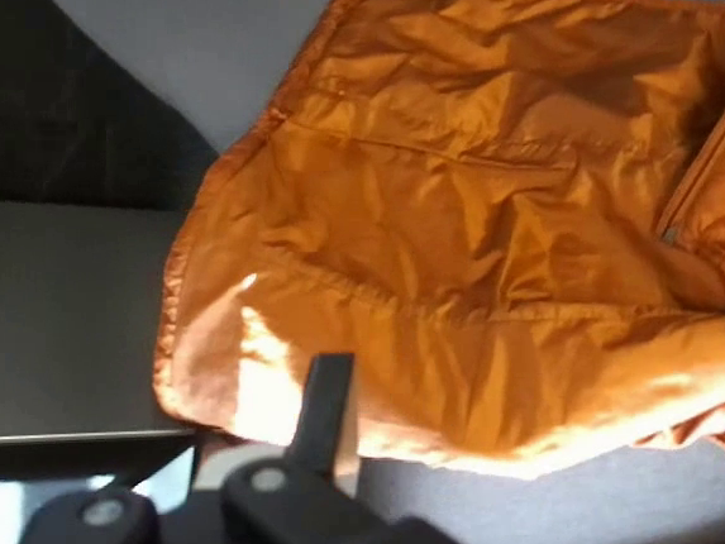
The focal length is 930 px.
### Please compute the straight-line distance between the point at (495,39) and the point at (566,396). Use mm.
332

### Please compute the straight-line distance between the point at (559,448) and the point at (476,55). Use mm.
351

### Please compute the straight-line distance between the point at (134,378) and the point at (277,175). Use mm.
237

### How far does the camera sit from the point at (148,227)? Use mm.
1201

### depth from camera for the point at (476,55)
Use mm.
806

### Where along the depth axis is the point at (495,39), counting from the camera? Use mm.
812

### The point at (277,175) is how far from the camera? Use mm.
783

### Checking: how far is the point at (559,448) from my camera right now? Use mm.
666

